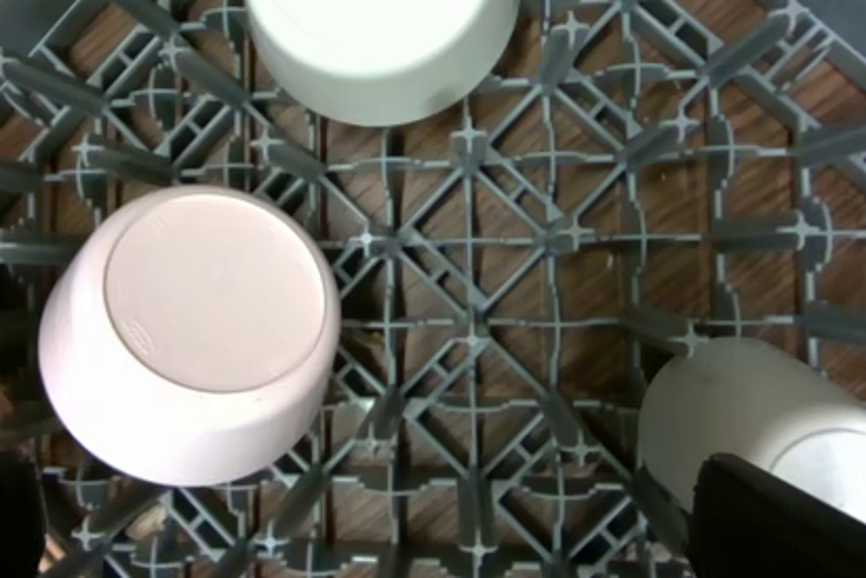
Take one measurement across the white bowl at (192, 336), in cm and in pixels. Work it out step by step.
Physical size ≈ 11.4 cm
Edge pixels: (124, 474), (261, 200)
Size in pixels = √((261 - 124)² + (474 - 200)²) = 306 px
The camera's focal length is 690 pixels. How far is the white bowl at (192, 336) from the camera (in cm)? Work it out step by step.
Distance from the camera = focal length × physical size / size in pixels = 690 × 11.4 / 306 = 25.7 cm
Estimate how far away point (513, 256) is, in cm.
32.3
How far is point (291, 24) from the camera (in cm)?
25.8
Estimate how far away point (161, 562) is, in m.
0.33
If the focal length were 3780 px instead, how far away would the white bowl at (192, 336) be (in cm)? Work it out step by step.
Distance from the camera = focal length × physical size / size in pixels = 3780 × 11.4 / 306 = 140.8 cm
